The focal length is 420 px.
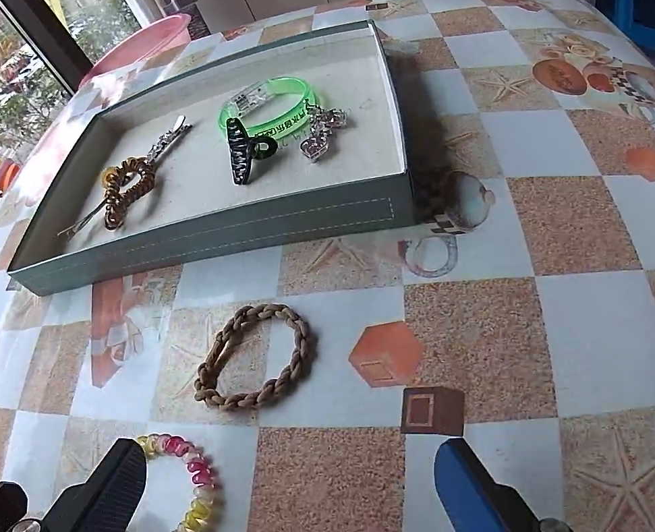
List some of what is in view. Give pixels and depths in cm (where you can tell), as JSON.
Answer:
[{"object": "shallow grey-green tray", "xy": [231, 241], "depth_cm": 22.4}, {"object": "desk", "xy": [602, 346], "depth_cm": 14.9}, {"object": "braided tan bracelet", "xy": [255, 357]}, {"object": "spiral hair tie", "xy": [199, 504]}, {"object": "clear ring", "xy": [429, 254]}]

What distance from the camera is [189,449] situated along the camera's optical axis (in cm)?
16.6

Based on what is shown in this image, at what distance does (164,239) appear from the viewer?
220 mm

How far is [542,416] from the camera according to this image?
0.14 m

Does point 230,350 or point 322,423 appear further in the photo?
point 230,350

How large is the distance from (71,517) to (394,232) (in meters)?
0.19

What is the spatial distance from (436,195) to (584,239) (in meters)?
0.08

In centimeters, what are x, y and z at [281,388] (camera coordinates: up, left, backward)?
(-5.3, 2.0, -17.4)

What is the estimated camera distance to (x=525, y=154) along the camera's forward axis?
223 millimetres

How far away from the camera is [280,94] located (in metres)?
0.32

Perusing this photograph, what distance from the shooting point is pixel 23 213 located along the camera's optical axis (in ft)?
1.18

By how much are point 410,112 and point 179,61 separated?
357mm

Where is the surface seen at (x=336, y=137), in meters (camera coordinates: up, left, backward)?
(0.085, -0.007, -0.267)

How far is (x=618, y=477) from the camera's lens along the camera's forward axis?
0.383 feet

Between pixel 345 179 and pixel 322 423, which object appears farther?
pixel 345 179

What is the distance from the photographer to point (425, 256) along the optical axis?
0.654 feet

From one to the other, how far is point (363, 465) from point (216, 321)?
107 mm

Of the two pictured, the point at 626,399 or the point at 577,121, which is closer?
the point at 626,399
